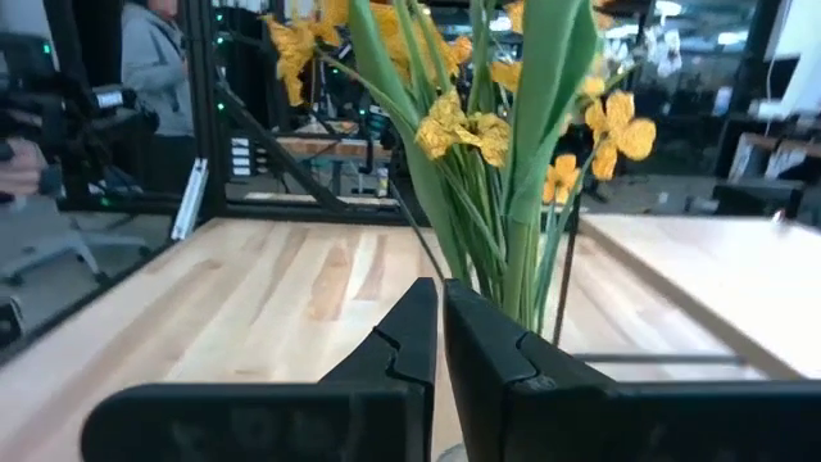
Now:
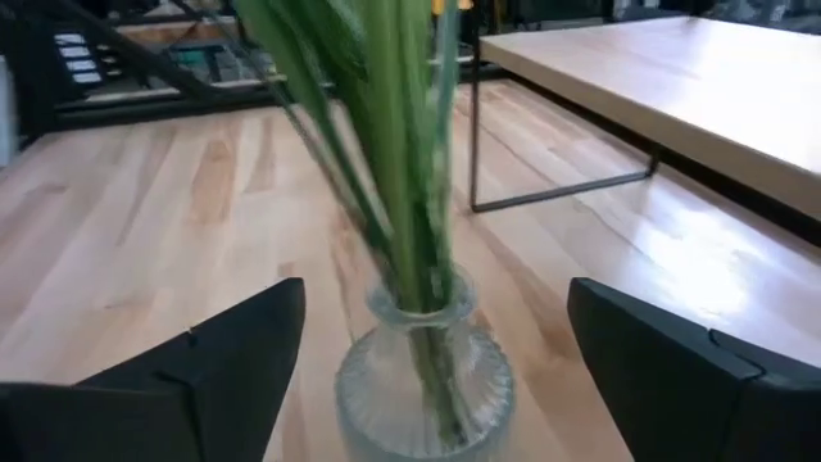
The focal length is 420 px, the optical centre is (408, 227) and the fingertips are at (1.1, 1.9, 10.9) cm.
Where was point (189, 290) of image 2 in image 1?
[300, 371]
